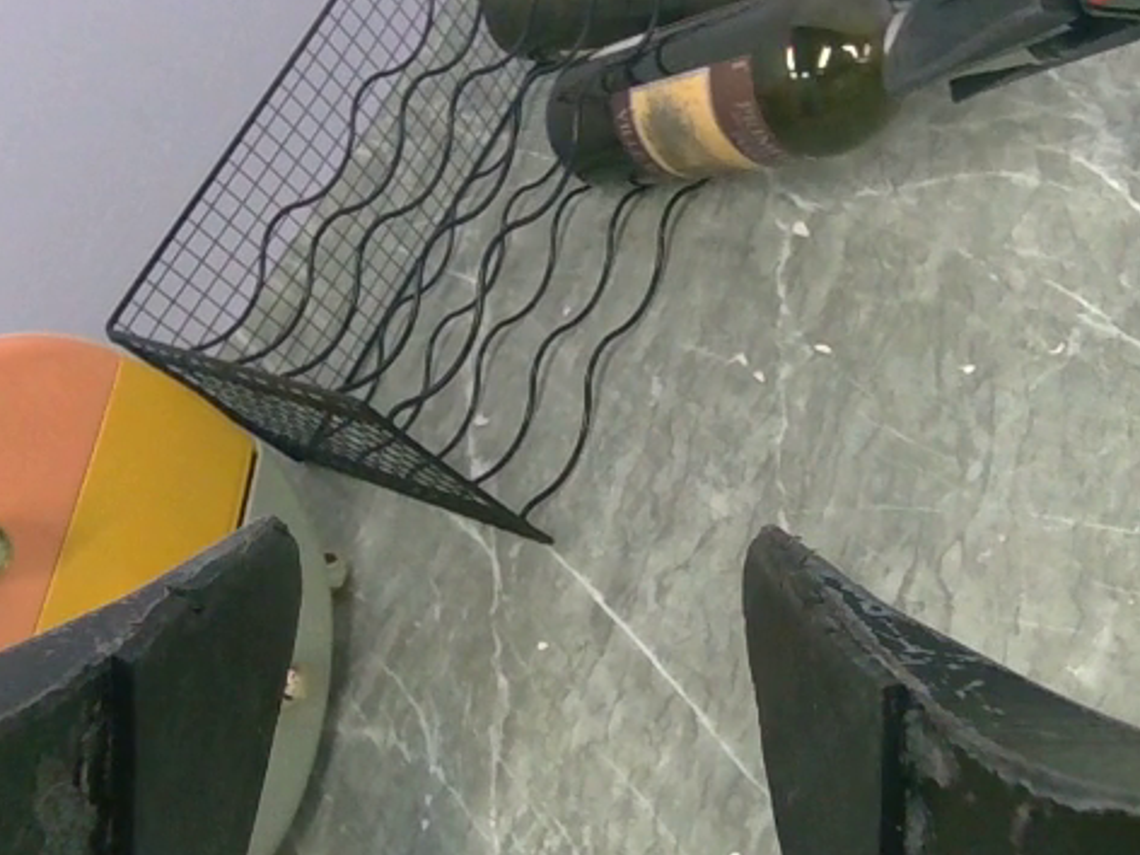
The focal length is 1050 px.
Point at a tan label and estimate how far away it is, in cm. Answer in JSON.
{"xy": [689, 121], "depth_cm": 48.5}
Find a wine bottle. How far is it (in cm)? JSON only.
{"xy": [747, 85], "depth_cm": 45.3}
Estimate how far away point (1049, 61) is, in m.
0.40
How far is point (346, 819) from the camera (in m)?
0.48
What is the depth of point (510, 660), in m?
0.48
